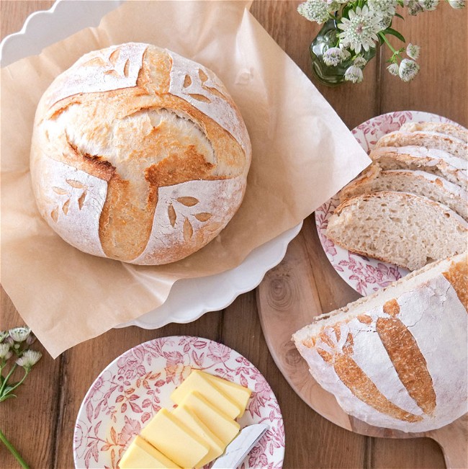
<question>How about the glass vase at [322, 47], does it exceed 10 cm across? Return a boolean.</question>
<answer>false</answer>
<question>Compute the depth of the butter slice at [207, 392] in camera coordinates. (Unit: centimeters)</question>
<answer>roughly 73.2 cm</answer>
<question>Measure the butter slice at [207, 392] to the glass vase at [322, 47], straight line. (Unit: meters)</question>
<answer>roughly 0.325 m</answer>
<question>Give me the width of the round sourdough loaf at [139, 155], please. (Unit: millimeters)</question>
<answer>roughly 180 mm</answer>
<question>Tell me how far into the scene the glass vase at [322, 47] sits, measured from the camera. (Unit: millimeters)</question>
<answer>roughly 734 mm</answer>
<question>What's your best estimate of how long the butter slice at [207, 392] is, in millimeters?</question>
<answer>roughly 58 mm</answer>
